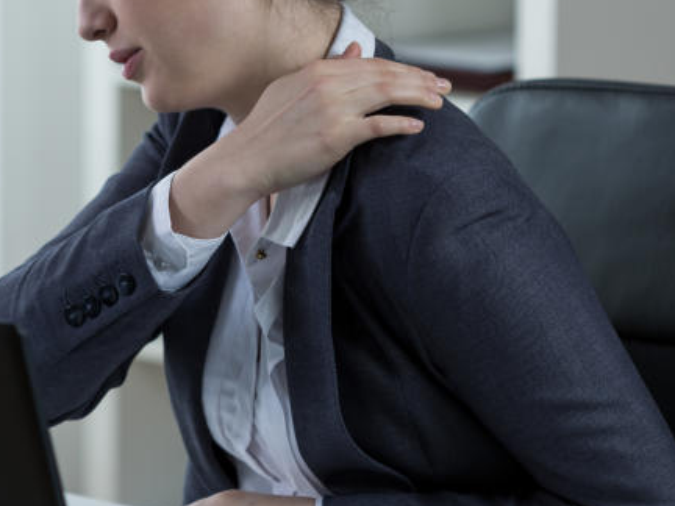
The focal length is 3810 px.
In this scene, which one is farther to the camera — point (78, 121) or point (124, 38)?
point (78, 121)

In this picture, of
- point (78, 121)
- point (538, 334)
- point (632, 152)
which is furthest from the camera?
point (78, 121)

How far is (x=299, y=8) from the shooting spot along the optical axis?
9.54 ft

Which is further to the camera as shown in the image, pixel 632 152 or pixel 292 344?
pixel 632 152

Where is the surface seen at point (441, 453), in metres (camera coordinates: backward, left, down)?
(-2.73, -0.07, 0.14)

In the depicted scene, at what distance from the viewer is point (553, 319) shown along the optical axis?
2.60m

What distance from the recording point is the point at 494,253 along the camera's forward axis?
8.60ft

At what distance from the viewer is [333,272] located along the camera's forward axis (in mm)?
2759

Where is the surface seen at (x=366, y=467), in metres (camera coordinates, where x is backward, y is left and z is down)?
(-2.73, -0.02, 0.15)

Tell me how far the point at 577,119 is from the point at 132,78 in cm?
56

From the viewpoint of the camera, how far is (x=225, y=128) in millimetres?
3158

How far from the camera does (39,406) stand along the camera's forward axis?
1.95 metres

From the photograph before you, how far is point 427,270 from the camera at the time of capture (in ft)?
8.64

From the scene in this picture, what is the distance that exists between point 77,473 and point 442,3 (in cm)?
132

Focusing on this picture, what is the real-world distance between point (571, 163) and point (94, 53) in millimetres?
2506

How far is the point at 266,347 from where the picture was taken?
2829 mm

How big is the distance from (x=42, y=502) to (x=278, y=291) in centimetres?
83

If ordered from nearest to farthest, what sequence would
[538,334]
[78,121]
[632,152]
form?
[538,334], [632,152], [78,121]

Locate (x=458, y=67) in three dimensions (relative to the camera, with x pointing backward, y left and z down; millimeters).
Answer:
(-5017, -159, -244)

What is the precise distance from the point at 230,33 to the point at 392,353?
0.28 metres

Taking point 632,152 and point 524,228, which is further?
point 632,152

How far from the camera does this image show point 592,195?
3.24 m

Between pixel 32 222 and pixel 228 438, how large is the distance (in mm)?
3313
